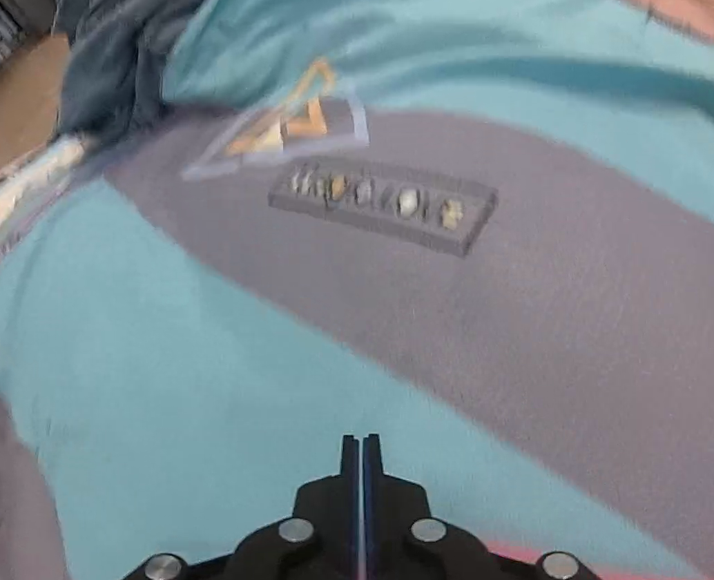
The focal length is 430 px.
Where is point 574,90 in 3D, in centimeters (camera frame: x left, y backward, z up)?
(-15.7, -25.7, 15.1)

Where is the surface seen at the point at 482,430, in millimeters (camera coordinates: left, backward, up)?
(-46, -144, -50)

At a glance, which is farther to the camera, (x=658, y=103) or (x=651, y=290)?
(x=658, y=103)

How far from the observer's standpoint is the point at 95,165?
1.604ft

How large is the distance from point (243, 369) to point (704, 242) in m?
0.26

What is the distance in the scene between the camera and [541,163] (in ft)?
0.69

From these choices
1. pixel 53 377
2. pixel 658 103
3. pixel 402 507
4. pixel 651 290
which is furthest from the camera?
pixel 53 377

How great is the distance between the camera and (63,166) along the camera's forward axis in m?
0.51

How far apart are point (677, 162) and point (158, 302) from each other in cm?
40.1

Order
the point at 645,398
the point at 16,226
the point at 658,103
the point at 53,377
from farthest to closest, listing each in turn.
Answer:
the point at 16,226 > the point at 53,377 > the point at 658,103 > the point at 645,398

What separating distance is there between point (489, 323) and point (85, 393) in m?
0.32

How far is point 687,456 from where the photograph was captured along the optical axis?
4.49 inches

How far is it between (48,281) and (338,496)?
0.44 metres

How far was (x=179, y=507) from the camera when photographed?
0.19 metres

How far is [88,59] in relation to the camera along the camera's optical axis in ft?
1.33

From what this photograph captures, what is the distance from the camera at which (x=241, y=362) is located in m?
0.23

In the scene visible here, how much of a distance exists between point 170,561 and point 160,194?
16.92 inches

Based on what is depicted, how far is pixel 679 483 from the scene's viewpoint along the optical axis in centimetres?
11.0

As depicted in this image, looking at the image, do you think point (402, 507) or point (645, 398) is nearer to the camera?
point (402, 507)

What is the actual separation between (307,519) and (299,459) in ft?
0.31

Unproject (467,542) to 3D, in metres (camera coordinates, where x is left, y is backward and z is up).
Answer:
(-0.022, -0.071, -0.049)

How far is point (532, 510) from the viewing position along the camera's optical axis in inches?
4.75

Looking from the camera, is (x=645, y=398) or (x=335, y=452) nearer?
(x=645, y=398)
